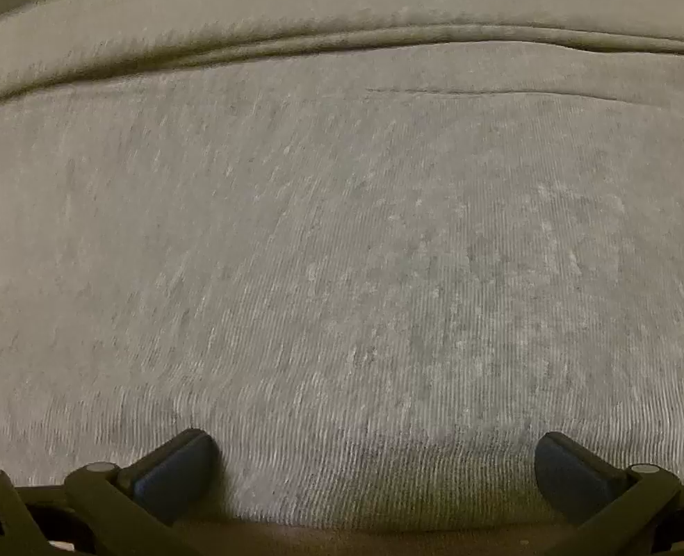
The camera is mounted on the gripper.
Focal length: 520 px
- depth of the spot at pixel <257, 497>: 13 centimeters
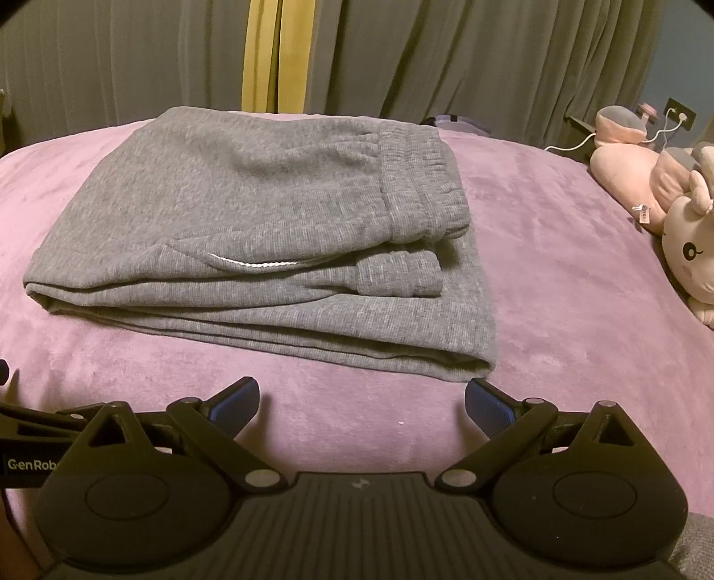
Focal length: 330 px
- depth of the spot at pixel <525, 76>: 96 centimeters
